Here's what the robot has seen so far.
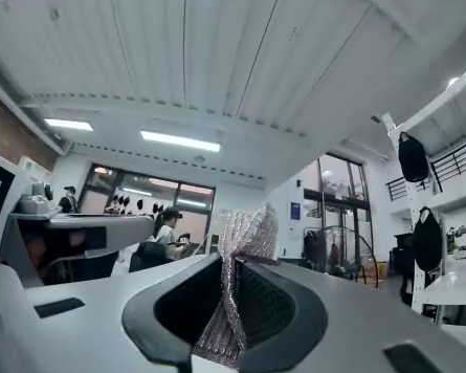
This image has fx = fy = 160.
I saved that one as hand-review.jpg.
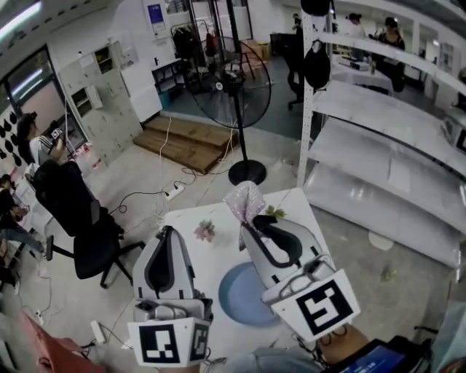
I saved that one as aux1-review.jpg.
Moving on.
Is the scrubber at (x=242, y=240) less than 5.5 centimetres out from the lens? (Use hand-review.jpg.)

Nope

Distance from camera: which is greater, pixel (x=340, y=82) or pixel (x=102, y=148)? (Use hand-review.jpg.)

Pixel (x=102, y=148)

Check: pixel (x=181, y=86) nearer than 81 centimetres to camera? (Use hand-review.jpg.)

Nope

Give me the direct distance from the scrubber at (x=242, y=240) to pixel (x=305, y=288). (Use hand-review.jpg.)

5 centimetres

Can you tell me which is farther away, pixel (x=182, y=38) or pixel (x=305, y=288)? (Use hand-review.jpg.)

Pixel (x=182, y=38)

